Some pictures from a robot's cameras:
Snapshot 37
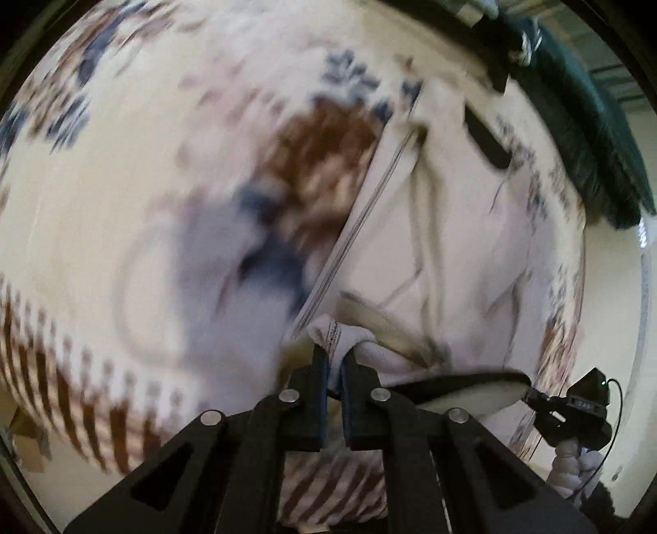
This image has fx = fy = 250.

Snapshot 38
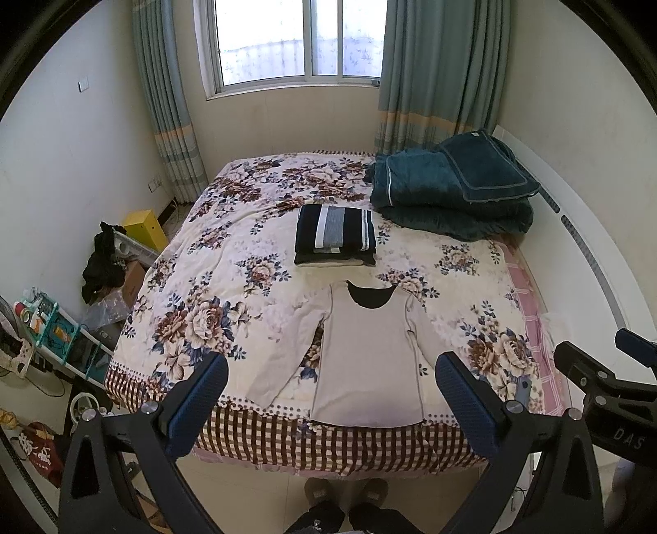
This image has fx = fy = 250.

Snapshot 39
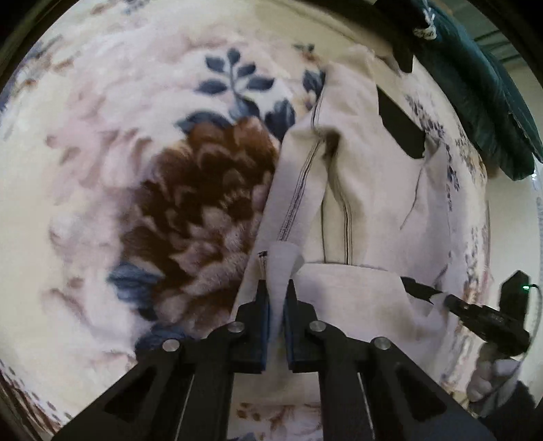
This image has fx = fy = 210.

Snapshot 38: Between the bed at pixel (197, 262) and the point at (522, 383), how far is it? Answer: 1.438 metres
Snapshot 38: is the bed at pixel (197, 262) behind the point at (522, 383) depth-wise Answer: yes
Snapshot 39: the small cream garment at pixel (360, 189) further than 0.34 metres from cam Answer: no
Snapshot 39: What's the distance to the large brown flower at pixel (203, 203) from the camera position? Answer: 0.128 metres
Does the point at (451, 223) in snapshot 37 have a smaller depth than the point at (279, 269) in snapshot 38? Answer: yes
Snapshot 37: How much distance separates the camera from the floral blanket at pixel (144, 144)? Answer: 0.125 metres
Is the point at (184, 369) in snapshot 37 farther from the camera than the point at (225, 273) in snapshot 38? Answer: no
